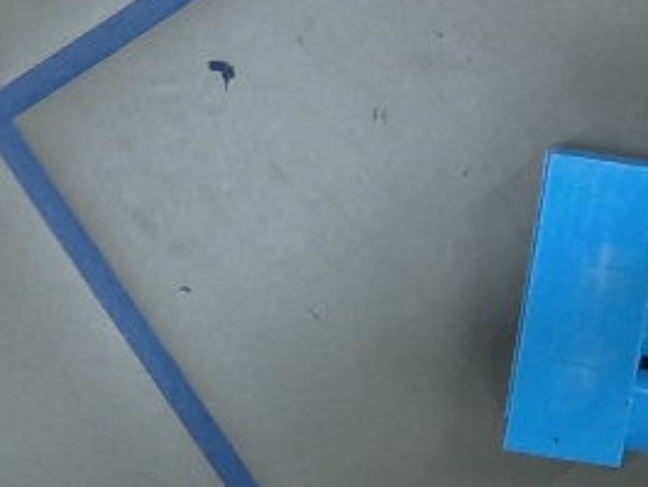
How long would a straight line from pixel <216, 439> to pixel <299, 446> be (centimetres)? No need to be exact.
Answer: 3 cm
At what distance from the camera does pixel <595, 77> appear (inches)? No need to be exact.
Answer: 14 in
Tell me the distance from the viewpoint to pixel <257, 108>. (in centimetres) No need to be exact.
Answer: 38 cm
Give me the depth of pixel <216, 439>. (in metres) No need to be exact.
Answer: 0.40 m
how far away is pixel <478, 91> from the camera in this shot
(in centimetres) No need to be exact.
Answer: 37 cm
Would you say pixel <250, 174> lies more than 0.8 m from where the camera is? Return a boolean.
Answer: false
